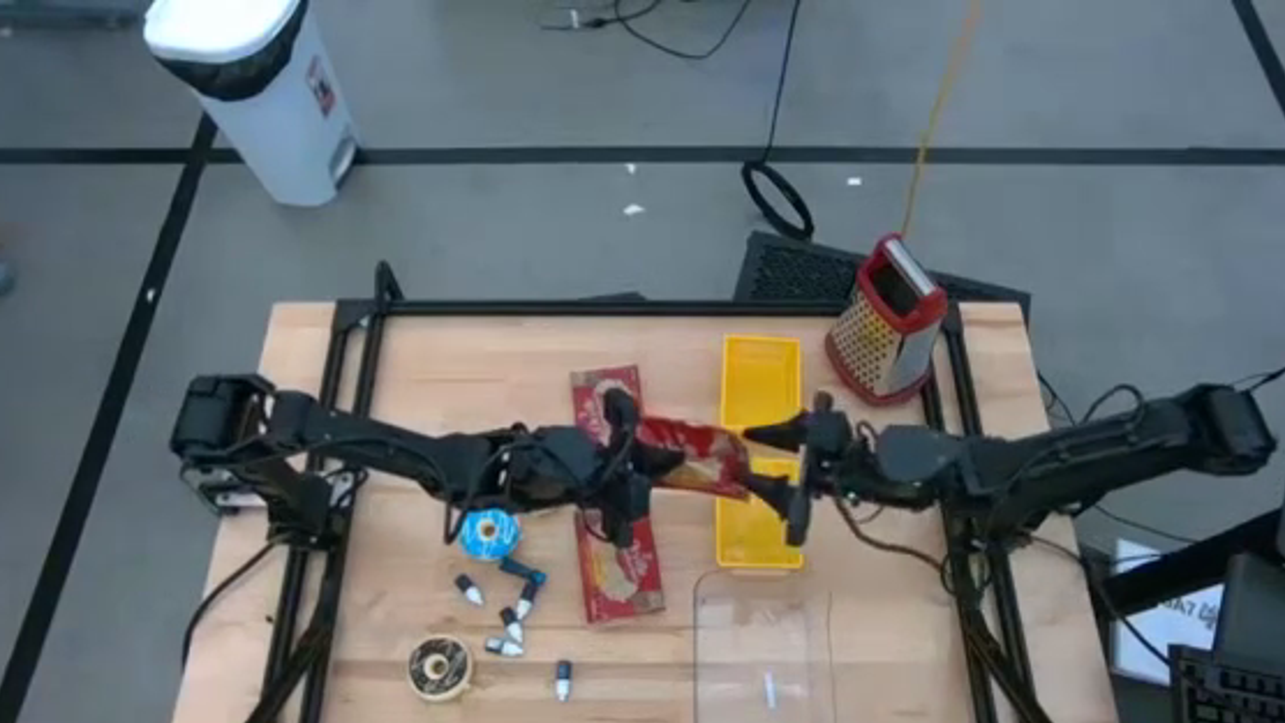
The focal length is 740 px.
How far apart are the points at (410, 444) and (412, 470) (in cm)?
2.5
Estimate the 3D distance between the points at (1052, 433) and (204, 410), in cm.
81.7
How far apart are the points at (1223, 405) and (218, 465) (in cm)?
96.3
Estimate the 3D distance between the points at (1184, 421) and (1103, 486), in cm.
13.7
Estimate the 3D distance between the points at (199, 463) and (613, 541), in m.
0.427
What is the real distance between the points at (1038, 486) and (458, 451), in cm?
66.7
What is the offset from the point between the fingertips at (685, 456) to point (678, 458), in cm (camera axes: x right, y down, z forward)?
-0.9, 0.2, -1.3
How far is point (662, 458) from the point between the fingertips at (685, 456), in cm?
4.1
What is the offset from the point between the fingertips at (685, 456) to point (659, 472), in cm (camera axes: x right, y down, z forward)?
-3.1, 1.7, -2.3
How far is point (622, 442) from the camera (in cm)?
82.1
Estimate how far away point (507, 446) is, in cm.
75.9
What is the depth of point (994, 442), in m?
0.756
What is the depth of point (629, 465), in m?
0.762
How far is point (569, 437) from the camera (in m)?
0.721
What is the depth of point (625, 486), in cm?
75.7
